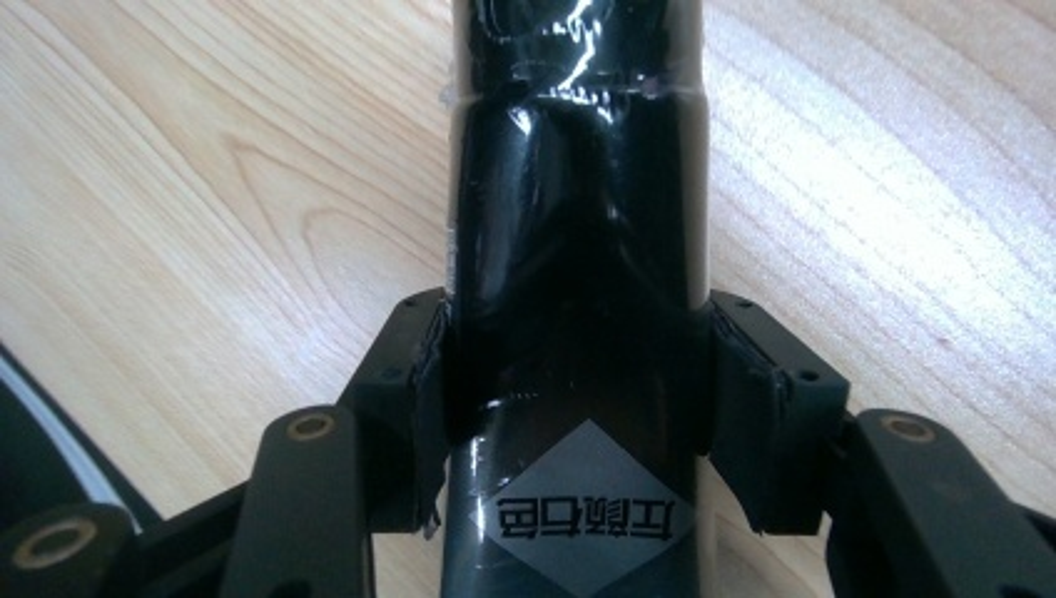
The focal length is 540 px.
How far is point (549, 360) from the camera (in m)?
0.08
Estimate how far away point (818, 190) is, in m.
0.11
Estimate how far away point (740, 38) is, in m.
0.11
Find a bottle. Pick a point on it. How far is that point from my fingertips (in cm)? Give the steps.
Where the fingertips would meet: at (569, 330), depth ≈ 11.2 cm
Bottle: at (576, 277), depth ≈ 7.7 cm
Forward = object depth − fingertip depth = 7.7 − 11.2 = -3.5 cm
Right of the fingertips ≈ -0.2 cm
Down from the fingertips ≈ -0.9 cm
Distance = √(forward² + right² + down²) = √((-3.5)² + (-0.2)² + (-0.9)²) = 3.6 cm
